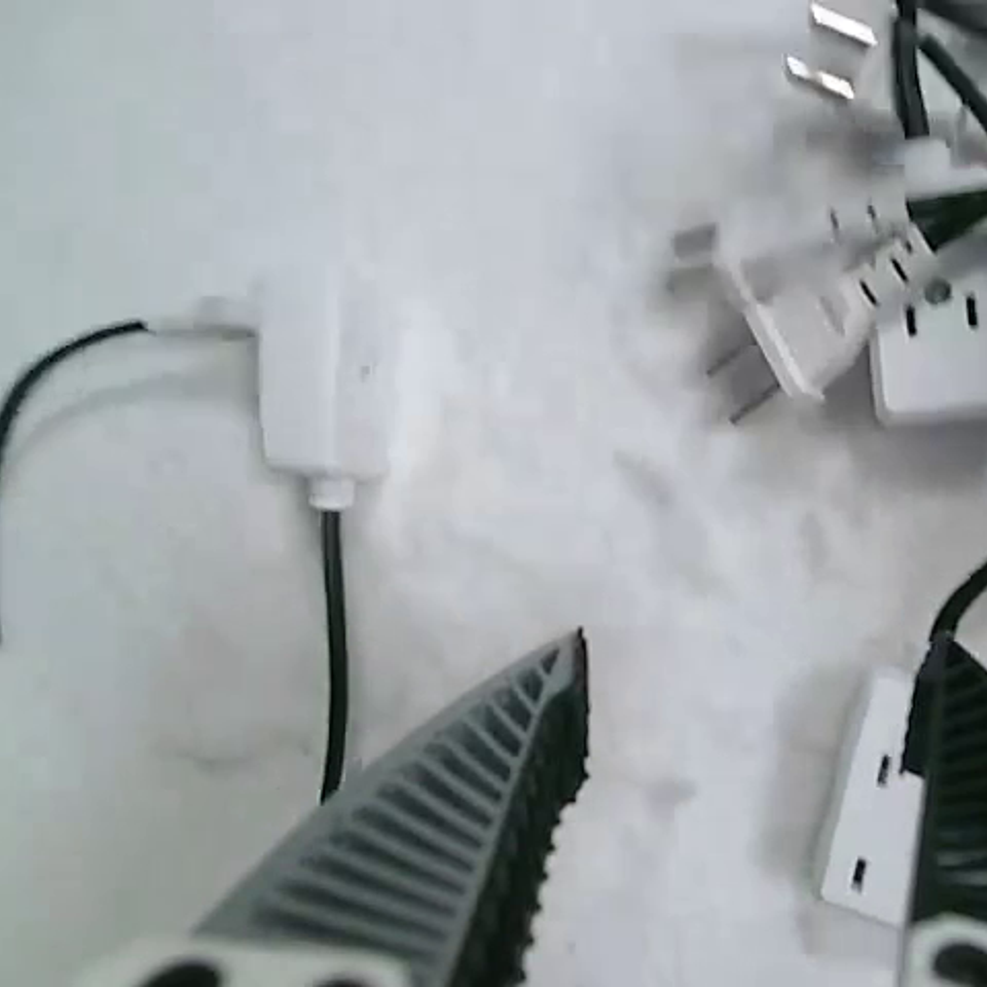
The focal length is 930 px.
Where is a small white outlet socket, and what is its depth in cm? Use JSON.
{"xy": [870, 794], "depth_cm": 19.6}
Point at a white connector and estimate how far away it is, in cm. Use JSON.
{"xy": [311, 383], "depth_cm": 19.8}
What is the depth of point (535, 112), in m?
0.201
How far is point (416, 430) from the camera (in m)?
0.216
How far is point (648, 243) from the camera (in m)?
0.202
